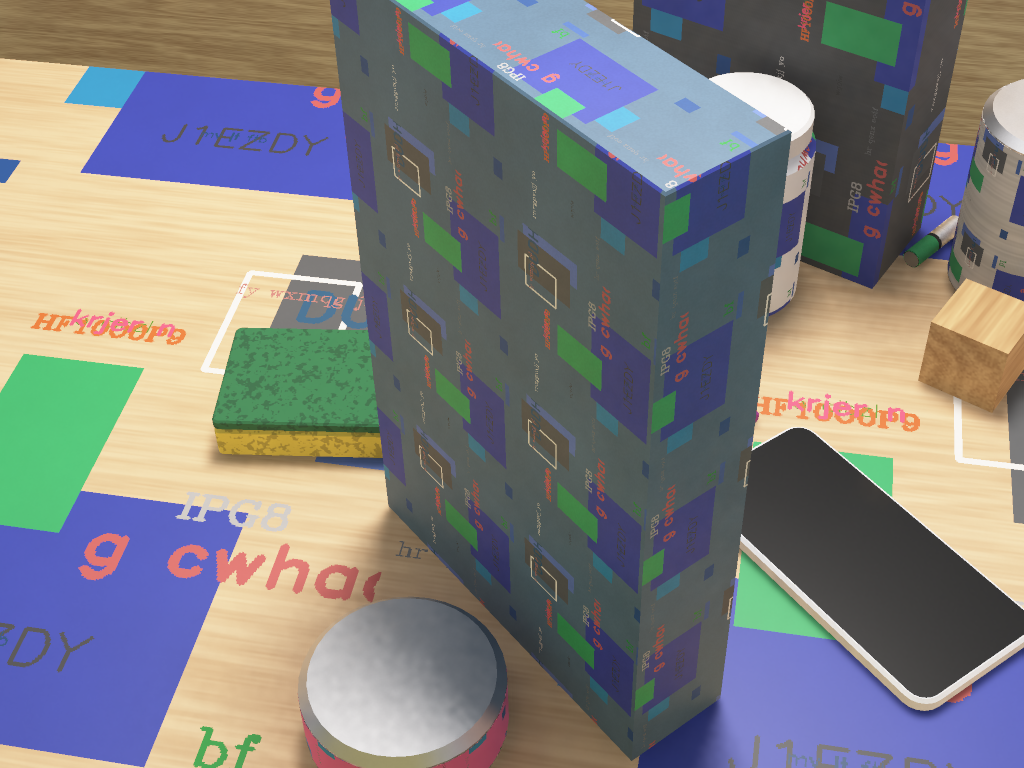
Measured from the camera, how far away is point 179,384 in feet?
2.621

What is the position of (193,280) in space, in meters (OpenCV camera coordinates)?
(-0.177, -0.057, 0.858)

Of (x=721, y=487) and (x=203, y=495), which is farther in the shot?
(x=203, y=495)

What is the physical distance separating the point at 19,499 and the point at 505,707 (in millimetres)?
273

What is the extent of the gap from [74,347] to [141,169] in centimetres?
15.8

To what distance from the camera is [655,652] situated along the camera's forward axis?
590mm

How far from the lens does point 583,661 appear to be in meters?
0.627

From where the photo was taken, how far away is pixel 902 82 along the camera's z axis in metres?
0.751

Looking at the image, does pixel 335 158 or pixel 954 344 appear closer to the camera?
pixel 954 344

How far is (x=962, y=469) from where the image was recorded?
74.5 centimetres

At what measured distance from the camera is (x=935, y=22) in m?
0.744

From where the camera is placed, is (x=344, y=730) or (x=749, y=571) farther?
(x=749, y=571)

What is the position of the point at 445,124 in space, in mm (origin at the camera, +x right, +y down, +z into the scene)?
(-22, -87, 518)

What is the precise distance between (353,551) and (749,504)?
0.185 m

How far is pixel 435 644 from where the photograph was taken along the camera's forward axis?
2.081ft

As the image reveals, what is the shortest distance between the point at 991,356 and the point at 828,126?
0.144 m

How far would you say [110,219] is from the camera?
89.9 centimetres

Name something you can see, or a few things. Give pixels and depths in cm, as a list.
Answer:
- sponge (298,394): 75.6 cm
- box (566,328): 51.3 cm
